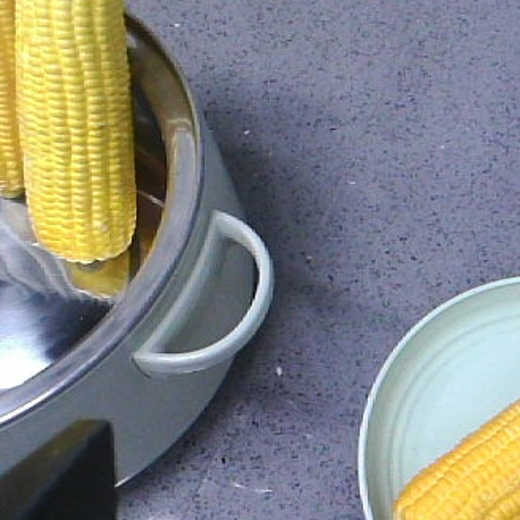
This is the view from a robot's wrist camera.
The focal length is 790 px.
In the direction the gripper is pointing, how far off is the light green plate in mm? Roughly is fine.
For the fingertips to be even with the light green plate, the arm must advance 273 millimetres.
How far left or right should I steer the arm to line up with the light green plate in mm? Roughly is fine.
The off-center distance of the light green plate from the gripper centerline is 79 millimetres to the right.
